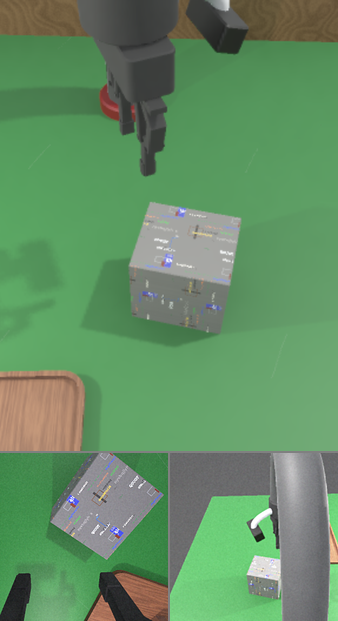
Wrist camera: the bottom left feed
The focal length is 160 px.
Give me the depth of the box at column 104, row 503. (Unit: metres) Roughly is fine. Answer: 0.19 metres
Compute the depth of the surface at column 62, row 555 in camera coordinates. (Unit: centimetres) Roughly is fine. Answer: 31 centimetres
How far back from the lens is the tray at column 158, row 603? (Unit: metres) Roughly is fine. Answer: 0.37 metres
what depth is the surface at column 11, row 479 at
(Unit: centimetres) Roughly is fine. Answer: 24 centimetres
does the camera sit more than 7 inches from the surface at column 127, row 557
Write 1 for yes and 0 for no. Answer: 1
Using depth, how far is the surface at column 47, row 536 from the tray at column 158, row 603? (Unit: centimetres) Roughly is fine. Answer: 26 centimetres
